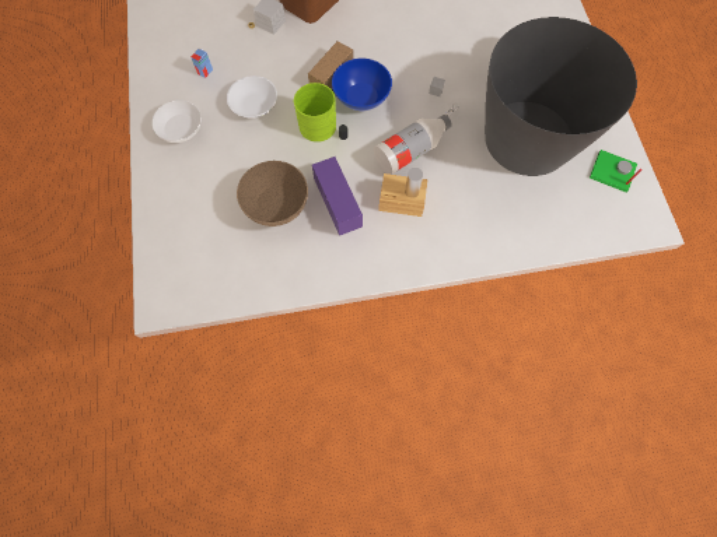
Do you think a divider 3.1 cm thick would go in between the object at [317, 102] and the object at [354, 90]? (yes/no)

no

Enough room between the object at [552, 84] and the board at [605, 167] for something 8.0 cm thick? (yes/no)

no

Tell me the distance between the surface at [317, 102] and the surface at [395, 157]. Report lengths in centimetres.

21.6 cm

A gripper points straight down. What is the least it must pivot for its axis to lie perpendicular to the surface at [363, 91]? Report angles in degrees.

1°

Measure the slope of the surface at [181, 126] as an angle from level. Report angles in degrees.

0°

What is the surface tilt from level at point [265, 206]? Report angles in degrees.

1°

